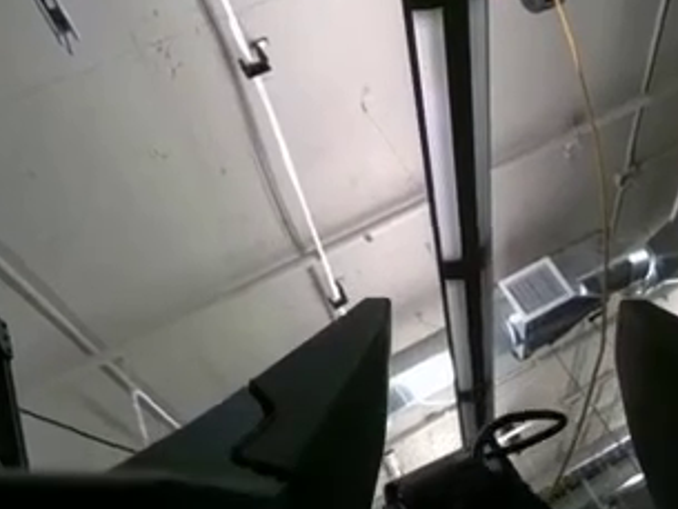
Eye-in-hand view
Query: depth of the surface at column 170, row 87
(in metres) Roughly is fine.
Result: 2.26 metres
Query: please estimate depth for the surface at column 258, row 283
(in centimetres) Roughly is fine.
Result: 310 centimetres
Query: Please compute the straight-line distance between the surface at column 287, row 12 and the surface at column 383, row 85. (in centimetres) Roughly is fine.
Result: 49 centimetres
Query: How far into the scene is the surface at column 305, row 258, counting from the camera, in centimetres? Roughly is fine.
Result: 308 centimetres
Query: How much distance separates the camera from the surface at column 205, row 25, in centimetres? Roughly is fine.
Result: 214 centimetres
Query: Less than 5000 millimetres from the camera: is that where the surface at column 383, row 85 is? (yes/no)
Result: yes
